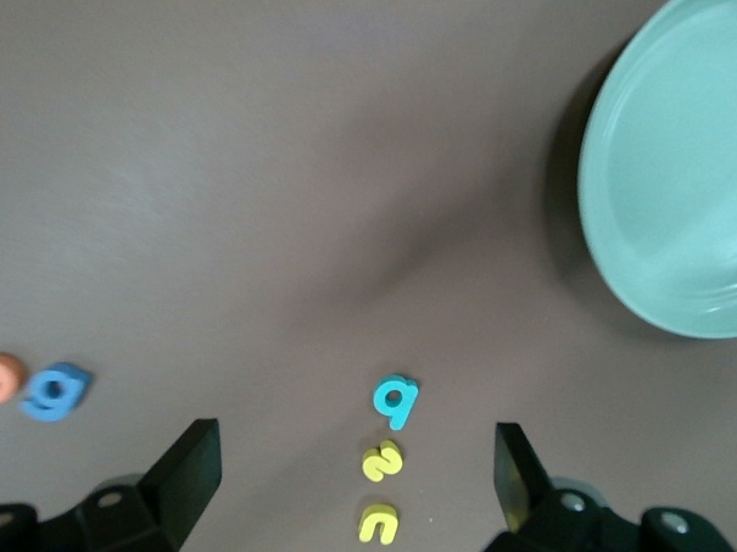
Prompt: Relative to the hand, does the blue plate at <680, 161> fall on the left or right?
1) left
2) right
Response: 2

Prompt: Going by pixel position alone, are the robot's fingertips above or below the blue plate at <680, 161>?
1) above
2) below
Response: 2

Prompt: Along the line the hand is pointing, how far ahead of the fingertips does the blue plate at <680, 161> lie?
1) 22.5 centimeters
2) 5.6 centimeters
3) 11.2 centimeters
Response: 3

